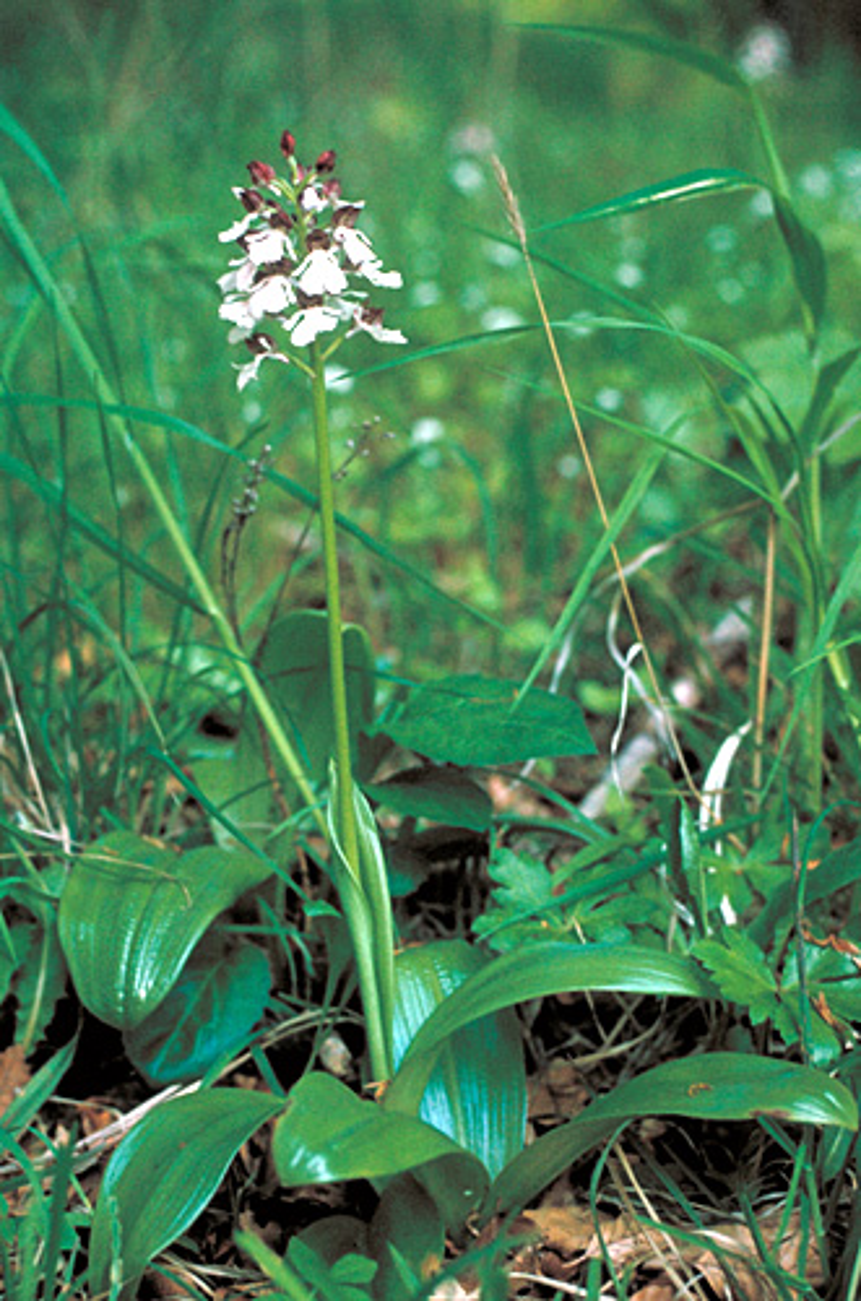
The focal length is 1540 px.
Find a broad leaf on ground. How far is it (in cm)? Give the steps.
Location: (141, 919)
Edge pixels: (76, 990), (209, 849)
Apparent size = √((209 − 76)² + (990 − 849)²) = 194 px
Real size ≈ 7.0 cm
Distance from the camera = focal length × real size ÷ apparent size = 1540 × 7.0 ÷ 194 = 55.6 cm
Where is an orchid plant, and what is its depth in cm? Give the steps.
Location: (321, 303)
Edge pixels: (290, 139), (383, 1075)
Apparent size = √((383 − 290)² + (1075 − 139)²) = 941 px
Real size ≈ 28.2 cm
Distance from the camera = focal length × real size ÷ apparent size = 1540 × 28.2 ÷ 941 = 46.2 cm
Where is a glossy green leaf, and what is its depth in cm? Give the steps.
Location: (537, 984)
Edge pixels: (388, 1088), (688, 958)
Apparent size = √((688 − 388)² + (1088 − 958)²) = 327 px
Real size ≈ 10.1 cm
Distance from the camera = focal length × real size ÷ apparent size = 1540 × 10.1 ÷ 327 = 47.6 cm
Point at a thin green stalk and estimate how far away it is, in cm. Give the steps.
Location: (342, 753)
Edge pixels: (316, 342), (378, 1081)
Apparent size = √((378 − 316)² + (1081 − 342)²) = 742 px
Real size ≈ 24.2 cm
Distance from the camera = focal length × real size ÷ apparent size = 1540 × 24.2 ÷ 742 = 50.2 cm
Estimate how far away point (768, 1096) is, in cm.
44.1
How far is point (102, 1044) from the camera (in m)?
0.604
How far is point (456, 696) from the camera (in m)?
0.594
